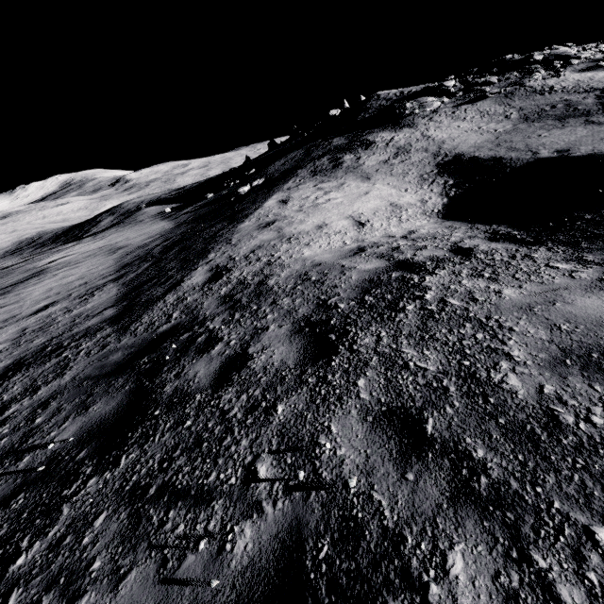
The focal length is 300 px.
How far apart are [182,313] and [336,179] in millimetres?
10876

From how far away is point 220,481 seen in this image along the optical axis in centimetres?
212

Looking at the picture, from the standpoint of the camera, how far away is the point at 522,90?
1928cm

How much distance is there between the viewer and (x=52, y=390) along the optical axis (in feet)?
14.1

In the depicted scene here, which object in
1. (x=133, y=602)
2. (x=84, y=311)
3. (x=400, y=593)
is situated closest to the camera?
(x=400, y=593)

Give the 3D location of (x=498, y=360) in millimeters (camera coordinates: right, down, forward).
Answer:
(1542, 462, 2367)

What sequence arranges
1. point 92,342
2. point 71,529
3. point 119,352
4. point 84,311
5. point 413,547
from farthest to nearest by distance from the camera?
point 84,311 > point 92,342 > point 119,352 > point 71,529 > point 413,547

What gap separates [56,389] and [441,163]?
1477cm

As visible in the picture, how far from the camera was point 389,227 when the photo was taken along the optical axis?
7984 mm

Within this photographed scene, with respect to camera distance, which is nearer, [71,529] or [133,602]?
[133,602]

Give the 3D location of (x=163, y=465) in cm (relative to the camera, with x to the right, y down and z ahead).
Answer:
(-110, 131, 241)

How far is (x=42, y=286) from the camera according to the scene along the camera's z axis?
1139 cm

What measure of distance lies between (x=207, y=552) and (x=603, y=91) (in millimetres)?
24645

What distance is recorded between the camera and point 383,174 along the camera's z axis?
13133 mm

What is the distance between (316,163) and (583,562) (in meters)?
18.9

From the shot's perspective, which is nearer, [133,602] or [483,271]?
[133,602]

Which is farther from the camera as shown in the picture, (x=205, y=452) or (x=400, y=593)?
(x=205, y=452)

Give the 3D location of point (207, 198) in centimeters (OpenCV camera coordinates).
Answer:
(-756, -824, 2408)

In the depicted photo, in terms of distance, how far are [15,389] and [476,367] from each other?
6.28 meters

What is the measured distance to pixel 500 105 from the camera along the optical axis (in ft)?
60.5

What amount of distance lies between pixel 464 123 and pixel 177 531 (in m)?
22.1

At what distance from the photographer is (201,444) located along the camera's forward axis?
2500 mm

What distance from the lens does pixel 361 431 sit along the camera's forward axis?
7.06ft
